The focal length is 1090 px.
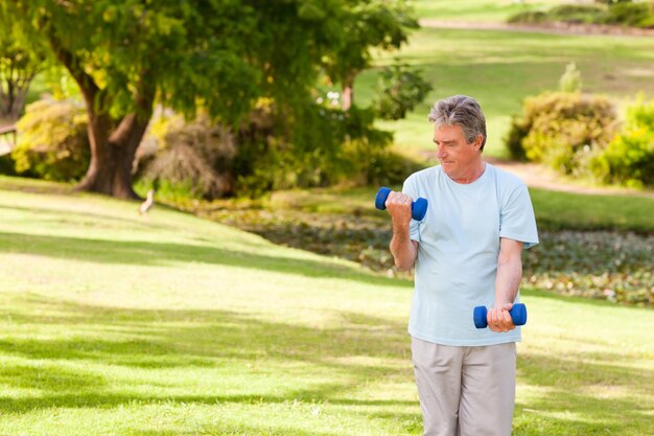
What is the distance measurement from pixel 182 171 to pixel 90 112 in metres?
4.59

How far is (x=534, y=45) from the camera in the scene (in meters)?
61.0

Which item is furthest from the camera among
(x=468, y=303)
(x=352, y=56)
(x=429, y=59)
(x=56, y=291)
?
(x=429, y=59)

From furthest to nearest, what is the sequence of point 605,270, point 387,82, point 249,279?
point 387,82, point 605,270, point 249,279

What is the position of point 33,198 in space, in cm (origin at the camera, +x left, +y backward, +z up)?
(616, -2300, 42)

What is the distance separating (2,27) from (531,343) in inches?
630

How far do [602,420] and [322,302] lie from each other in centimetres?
514

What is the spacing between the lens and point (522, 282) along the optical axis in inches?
730

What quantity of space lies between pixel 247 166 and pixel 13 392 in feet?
77.5

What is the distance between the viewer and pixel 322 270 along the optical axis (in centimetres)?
1606

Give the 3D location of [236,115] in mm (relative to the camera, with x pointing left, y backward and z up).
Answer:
(1822, -22047, 2064)

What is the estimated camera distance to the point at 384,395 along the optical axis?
7852mm

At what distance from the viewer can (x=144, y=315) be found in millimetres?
10438

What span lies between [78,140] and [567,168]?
1404 centimetres

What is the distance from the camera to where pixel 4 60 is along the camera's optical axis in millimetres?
38594

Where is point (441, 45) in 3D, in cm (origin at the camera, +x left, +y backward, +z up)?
(-650, -6216, 980)

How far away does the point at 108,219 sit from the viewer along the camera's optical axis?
20031 mm

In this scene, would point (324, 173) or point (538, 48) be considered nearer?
point (324, 173)

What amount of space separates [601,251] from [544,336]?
11.2 meters

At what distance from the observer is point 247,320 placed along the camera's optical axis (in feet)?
35.3

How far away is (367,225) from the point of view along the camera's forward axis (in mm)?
24953

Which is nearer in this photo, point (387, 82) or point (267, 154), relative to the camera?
point (267, 154)

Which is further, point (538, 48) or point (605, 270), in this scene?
point (538, 48)
